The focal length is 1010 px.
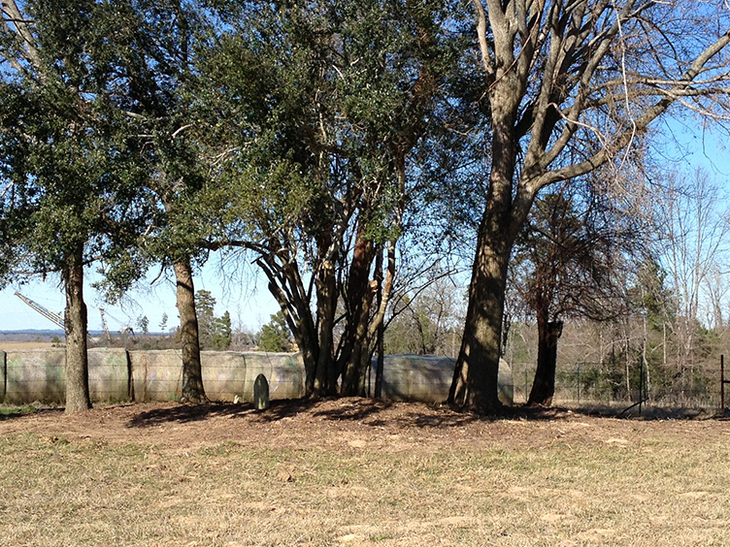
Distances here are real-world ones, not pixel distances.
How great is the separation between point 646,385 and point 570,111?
15897 millimetres

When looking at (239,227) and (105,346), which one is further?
(105,346)

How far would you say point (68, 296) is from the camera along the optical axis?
1628cm

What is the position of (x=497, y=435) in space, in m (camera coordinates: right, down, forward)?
(1.83, 2.23, 13.81)

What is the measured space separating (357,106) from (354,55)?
3.28 feet

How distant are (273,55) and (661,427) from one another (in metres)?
8.27

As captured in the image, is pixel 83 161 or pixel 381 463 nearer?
pixel 381 463

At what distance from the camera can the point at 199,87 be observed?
46.0 feet

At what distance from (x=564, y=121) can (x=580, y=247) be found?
6403mm

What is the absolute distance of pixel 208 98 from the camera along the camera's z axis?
43.9 ft

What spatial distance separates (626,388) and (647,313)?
4684 millimetres

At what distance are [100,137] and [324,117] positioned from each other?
329cm

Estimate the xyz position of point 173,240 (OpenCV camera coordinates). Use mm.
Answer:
(-2452, -430, 13019)

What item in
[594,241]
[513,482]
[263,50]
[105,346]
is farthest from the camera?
[105,346]

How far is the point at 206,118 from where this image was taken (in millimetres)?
13497

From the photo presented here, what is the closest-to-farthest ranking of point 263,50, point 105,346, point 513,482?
point 513,482 < point 263,50 < point 105,346

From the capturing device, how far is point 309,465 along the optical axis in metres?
11.5

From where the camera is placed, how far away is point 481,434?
13861mm

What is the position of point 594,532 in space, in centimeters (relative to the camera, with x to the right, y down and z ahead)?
(174, 197, 760)

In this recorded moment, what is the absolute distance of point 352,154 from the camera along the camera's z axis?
13.1 meters

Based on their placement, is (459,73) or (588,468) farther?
(459,73)

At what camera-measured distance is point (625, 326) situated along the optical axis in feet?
101

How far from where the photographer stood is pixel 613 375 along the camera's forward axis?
111 feet
